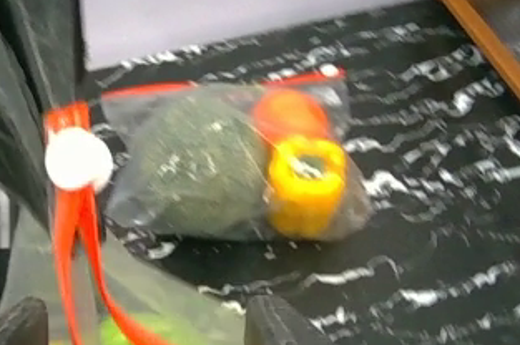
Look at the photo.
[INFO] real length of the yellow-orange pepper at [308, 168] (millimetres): 86
